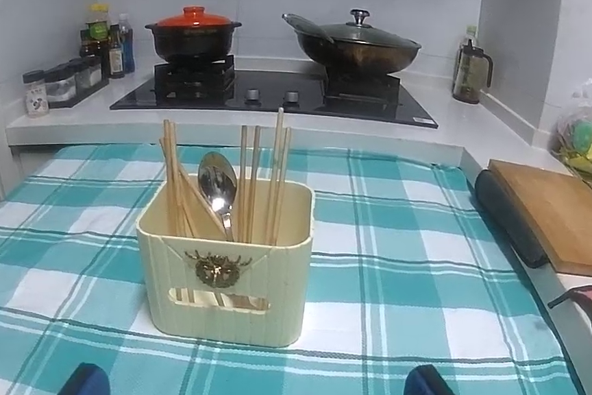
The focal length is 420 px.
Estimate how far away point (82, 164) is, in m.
0.784
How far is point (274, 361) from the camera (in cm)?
40.4
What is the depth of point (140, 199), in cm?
66.4
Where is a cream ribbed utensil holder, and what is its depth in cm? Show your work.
Position in the image: (229, 279)
Endpoints: (142, 264), (309, 264)
Span in the image = 309 - 142 = 167 px
Real span ≈ 15.2 cm
Distance from the camera = focal length · real span / span in the image = 420 · 15.2 / 167 = 38.2 cm
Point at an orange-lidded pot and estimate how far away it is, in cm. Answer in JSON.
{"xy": [193, 33], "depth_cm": 92.1}
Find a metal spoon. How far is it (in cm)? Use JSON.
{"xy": [218, 186], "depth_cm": 44.2}
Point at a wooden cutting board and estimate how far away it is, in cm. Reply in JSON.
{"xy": [570, 217], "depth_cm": 49.9}
